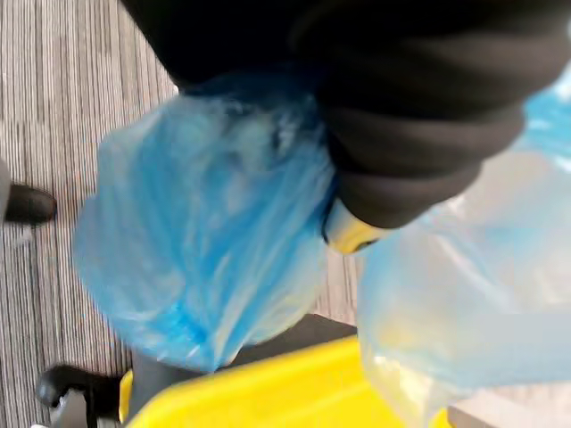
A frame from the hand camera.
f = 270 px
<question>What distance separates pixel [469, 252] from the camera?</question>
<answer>5.5 in</answer>
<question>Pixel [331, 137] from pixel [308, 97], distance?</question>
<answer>0.5 in</answer>
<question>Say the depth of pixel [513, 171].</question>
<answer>5.0 in</answer>
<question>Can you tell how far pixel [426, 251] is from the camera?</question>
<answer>5.0 in</answer>
